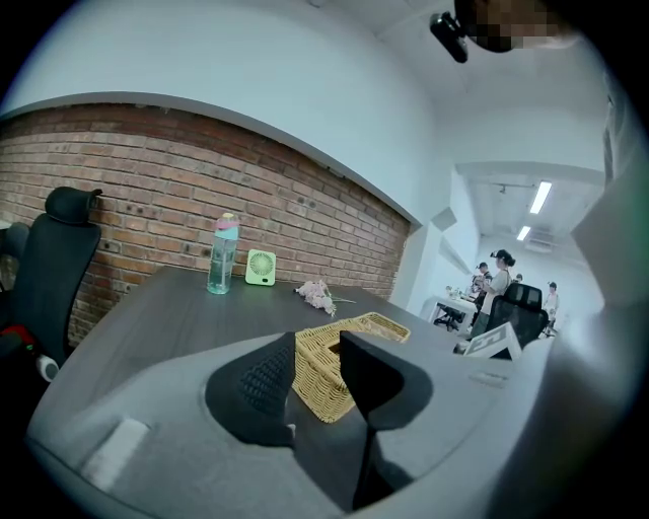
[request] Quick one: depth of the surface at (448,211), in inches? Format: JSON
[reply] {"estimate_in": 44.9}
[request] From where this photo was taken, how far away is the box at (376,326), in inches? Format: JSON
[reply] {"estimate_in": 14.3}
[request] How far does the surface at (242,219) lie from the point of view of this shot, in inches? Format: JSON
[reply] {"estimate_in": 25.7}
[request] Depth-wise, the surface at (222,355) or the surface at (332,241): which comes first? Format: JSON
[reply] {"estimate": "surface at (222,355)"}
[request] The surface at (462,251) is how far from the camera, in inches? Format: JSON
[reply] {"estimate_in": 102.2}
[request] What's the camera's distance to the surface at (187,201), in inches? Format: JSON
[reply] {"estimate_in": 19.9}
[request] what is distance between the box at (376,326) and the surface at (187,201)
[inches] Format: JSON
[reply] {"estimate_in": 33.3}
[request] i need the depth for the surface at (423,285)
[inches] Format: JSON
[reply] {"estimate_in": 54.6}
